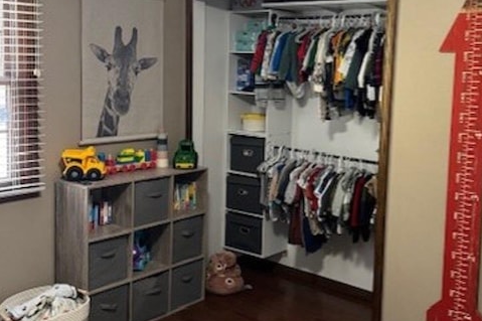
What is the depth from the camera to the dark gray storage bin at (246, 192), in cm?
448.0
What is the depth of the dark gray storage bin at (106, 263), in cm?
346.5
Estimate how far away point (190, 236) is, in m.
3.963
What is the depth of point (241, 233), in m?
4.512
